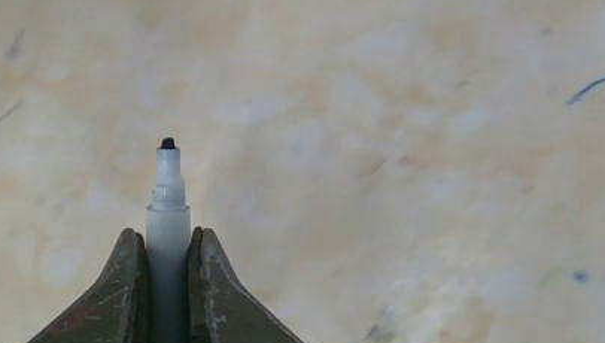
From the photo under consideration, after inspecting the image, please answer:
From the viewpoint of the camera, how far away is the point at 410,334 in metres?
0.215

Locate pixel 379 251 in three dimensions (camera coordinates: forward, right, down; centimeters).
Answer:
(21.3, 2.3, 2.5)

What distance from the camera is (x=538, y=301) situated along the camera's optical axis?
0.706ft

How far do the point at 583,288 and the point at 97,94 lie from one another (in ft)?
0.543

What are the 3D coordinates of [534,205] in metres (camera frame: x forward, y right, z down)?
(0.213, 0.070, 0.010)

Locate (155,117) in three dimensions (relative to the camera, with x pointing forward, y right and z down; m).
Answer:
(0.209, -0.049, -0.018)

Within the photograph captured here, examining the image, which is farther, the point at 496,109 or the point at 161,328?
the point at 496,109

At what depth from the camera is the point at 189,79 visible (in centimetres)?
20.9

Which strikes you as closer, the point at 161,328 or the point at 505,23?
the point at 161,328

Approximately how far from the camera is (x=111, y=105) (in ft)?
0.684

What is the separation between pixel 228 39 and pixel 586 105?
11.1 centimetres

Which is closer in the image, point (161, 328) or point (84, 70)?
point (161, 328)

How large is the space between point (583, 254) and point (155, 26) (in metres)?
0.152

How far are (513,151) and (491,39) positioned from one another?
35mm

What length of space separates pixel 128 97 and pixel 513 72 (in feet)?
0.399

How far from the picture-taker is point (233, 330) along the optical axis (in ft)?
0.291

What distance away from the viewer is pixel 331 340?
215mm

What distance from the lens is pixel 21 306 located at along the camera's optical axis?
213 mm

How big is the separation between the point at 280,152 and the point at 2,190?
0.318 ft

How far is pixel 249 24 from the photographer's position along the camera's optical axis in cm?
20.8

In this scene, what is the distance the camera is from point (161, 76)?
208 millimetres
